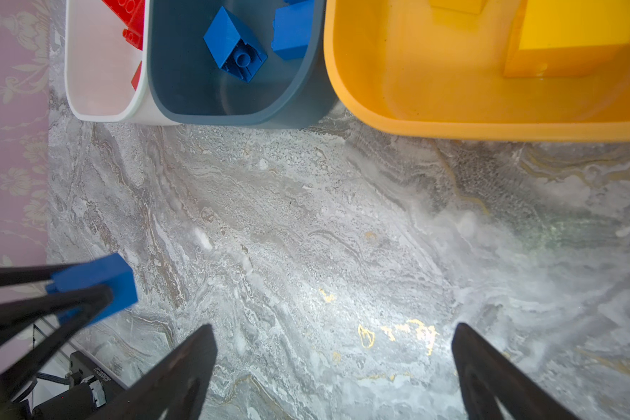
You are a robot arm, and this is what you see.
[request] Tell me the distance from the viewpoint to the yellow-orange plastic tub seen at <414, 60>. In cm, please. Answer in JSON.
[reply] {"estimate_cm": 16.5}
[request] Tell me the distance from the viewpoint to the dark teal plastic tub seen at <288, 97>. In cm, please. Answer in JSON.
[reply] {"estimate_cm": 13.7}
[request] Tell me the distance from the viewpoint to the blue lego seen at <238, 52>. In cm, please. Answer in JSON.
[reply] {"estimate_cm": 20.8}
